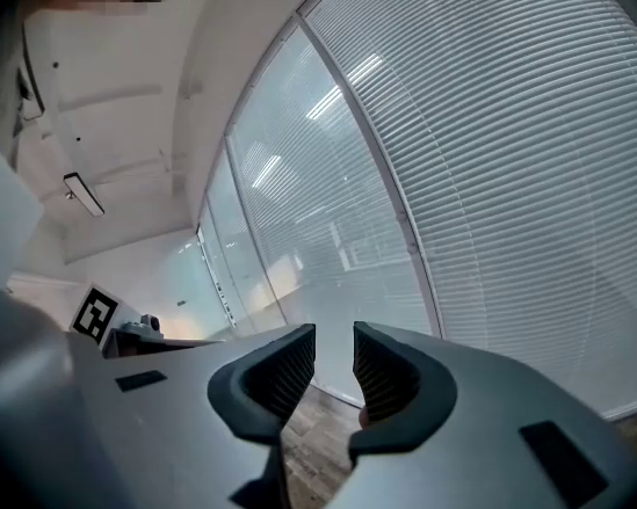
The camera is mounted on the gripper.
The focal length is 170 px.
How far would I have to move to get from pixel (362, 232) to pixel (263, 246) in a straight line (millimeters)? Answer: They're about 835 millimeters apart.
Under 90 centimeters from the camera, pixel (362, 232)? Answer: yes
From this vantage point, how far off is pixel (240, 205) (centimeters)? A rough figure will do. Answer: It's roughly 133 centimeters from the lens.
